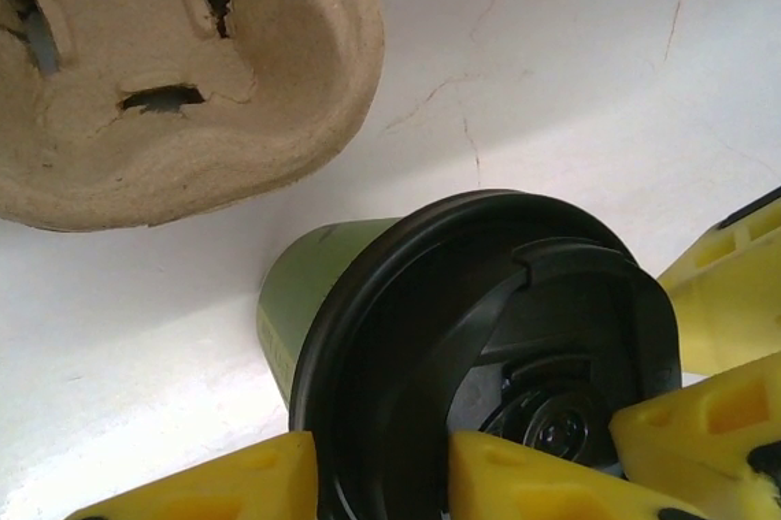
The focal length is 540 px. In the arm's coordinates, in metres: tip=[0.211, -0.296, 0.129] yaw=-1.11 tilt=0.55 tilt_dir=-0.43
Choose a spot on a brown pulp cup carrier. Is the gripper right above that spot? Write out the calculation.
Brown pulp cup carrier: at (139, 67)
Where the gripper would land: (381, 458)
Gap right in the image ≈ -0.032 m
Gap up in the image ≈ 0.083 m
Image right, in the arm's axes = (cos(yaw), sin(yaw)) = (cos(-1.11), sin(-1.11)) = (0.445, -0.896)
Image up, in the arm's axes = (-sin(yaw), cos(yaw)) = (0.896, 0.445)
Move = gap right × image right + gap up × image up = -0.032 × (0.445, -0.896) + 0.083 × (0.896, 0.445) = (0.060, 0.066) m
Goal = tip + move = (0.211, -0.296) + (0.060, 0.066) = (0.271, -0.230) m
Length of the move = √(0.060² + 0.066²) = 0.089 m
Lined up (within 0.02 m)? 0.089 ≥ 0.02, so no
